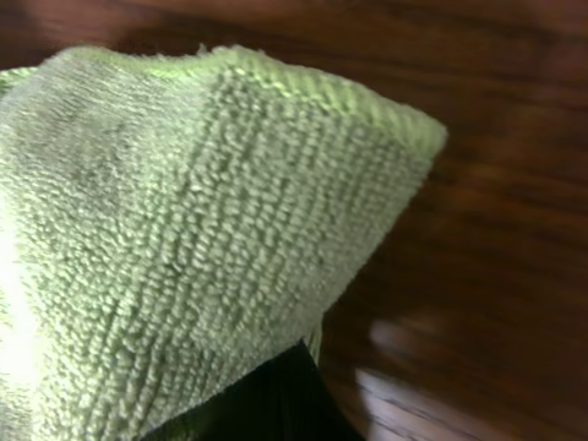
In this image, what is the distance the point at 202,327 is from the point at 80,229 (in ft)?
0.096

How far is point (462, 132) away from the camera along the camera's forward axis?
84 mm

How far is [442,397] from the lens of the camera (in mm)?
93

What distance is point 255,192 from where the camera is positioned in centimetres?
6.6

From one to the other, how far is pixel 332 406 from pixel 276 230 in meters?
0.029

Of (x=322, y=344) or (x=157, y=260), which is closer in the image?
(x=157, y=260)

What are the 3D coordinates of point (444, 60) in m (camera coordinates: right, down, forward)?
(0.031, -0.033, 0.084)

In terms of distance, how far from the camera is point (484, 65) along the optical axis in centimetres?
8.1

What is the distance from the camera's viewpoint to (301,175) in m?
0.067

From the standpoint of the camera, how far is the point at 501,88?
81 mm

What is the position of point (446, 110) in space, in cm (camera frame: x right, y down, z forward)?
(3.2, -2.3, 8.5)

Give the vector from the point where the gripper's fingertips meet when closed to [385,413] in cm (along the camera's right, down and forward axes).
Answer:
(2.8, 1.3, 0.4)

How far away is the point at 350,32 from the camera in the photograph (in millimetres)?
90

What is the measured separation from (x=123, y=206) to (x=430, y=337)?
0.072 meters

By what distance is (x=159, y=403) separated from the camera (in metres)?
0.066

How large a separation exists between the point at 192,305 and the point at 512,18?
0.264 feet

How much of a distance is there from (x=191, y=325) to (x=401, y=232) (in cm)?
5.1

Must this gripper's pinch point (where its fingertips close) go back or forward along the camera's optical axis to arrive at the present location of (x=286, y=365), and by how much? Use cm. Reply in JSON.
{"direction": "back", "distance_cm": 2.1}

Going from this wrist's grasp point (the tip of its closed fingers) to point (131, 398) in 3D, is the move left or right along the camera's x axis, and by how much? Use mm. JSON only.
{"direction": "left", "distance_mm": 22}

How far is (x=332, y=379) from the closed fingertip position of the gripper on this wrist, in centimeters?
1.8

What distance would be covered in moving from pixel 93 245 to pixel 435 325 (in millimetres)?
74

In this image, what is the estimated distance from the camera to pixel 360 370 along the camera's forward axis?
0.327 feet

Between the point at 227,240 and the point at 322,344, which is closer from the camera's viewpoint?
the point at 227,240

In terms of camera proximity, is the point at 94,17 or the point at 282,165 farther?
the point at 94,17

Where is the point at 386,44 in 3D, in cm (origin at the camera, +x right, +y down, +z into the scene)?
(2.0, -3.8, 8.8)
